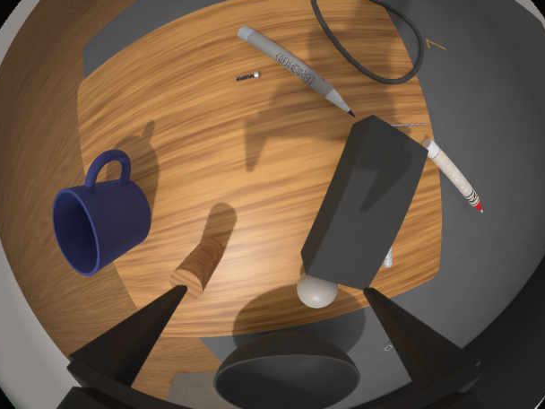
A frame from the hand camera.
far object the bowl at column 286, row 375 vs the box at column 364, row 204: bowl
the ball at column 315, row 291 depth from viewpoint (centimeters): 16.3
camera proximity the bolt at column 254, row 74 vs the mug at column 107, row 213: mug
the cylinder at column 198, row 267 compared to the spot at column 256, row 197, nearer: cylinder at column 198, row 267
